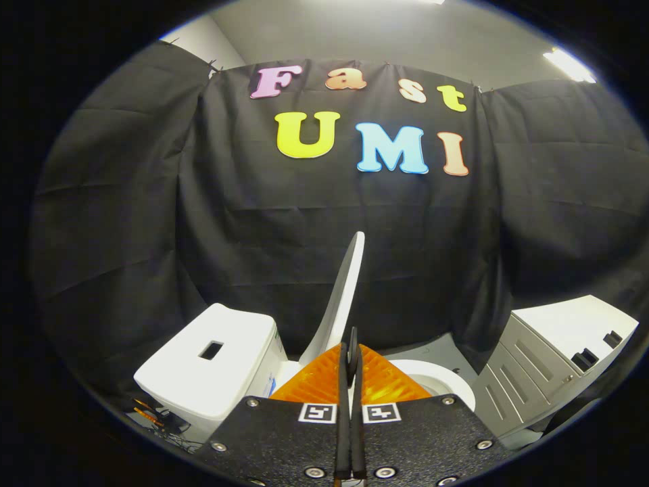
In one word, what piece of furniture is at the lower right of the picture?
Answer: Cabinet
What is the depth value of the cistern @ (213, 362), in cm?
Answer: 29.3 cm.
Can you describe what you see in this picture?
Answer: My closed gripper points towards a white toilet with its lid up, next to a white set of drawers, in front of a black curtain with colourful letters spelling "Fast UMI".
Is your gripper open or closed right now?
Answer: Your question's answer is that my gripper is closed.
